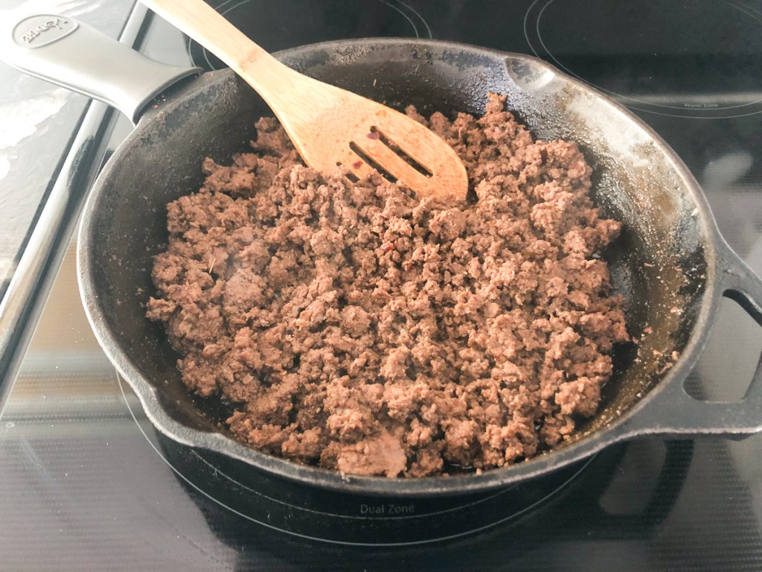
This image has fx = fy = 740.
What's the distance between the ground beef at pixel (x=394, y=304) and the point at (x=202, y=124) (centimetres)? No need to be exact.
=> 14
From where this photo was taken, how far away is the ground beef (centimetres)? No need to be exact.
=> 34
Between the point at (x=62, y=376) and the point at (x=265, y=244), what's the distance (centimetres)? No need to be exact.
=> 11
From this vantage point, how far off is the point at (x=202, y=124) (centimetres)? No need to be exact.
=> 38
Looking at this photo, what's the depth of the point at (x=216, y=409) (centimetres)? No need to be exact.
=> 33
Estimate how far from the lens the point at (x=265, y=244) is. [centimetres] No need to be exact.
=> 37
